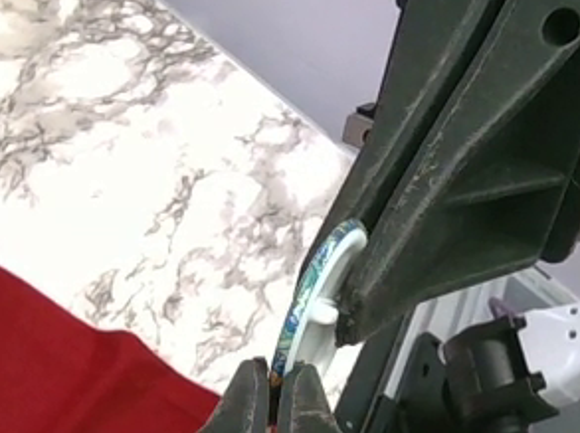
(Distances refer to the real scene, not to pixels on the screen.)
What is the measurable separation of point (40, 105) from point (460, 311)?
44.0cm

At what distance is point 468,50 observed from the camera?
17.8 centimetres

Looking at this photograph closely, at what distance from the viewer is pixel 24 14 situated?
0.693m

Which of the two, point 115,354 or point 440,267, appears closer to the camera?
point 440,267

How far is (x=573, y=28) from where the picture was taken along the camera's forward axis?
0.172m

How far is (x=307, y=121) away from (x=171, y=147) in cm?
17.9

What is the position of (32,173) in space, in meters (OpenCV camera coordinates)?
(-0.197, -0.032, 0.605)

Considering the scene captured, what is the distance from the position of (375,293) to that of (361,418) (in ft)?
1.660

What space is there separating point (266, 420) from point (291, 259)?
0.587 metres

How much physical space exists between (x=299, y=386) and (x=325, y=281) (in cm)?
3.9

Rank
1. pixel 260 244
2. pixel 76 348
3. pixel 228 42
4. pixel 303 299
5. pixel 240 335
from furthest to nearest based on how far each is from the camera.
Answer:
1. pixel 228 42
2. pixel 260 244
3. pixel 240 335
4. pixel 76 348
5. pixel 303 299

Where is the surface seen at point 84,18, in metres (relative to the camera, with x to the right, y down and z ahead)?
(-0.188, -0.180, 0.730)

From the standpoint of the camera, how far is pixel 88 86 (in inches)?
26.99

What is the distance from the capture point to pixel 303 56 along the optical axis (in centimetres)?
83.9

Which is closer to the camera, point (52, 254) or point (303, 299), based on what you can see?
point (303, 299)

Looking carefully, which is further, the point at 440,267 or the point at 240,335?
the point at 240,335

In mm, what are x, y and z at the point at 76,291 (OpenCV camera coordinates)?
(-155, 55, 566)

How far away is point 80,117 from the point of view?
26.03 inches

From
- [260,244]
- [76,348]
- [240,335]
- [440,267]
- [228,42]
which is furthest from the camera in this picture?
[228,42]

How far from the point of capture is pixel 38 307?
539 millimetres

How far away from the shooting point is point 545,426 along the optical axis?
2.444ft

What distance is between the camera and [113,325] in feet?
1.859
